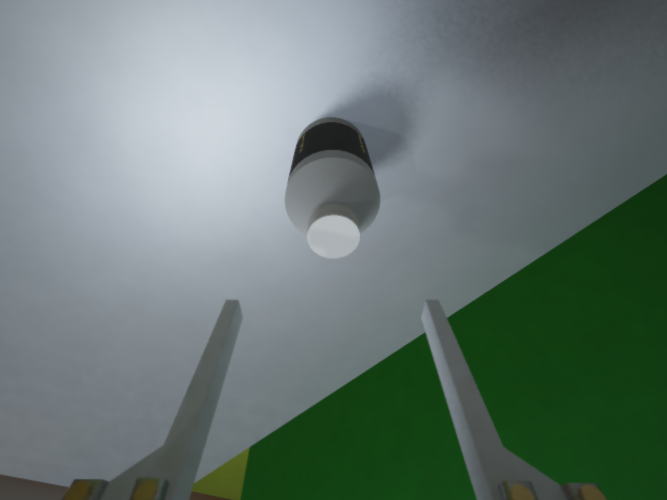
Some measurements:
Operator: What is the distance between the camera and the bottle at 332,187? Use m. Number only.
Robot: 0.183
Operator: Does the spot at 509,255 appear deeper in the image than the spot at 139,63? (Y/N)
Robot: Y
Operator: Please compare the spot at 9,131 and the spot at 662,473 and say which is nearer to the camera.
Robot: spot at 9,131
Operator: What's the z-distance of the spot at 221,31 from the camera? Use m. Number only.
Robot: 0.223
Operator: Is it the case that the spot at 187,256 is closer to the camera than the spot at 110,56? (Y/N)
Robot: N
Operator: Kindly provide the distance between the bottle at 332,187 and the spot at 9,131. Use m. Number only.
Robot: 0.295
